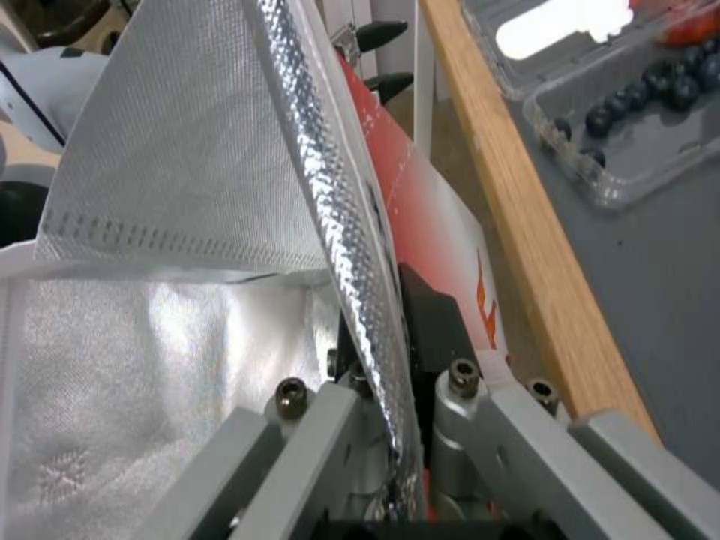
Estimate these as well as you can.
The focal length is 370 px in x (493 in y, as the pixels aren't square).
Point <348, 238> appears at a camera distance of 4 inches.
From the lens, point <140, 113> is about 5 inches away.
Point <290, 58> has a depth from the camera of 3 inches.
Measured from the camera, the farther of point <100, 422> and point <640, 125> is point <640, 125>.
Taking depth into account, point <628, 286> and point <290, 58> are 9 inches apart.
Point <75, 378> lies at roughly 8 inches from the camera.
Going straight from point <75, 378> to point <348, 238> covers 8 inches.
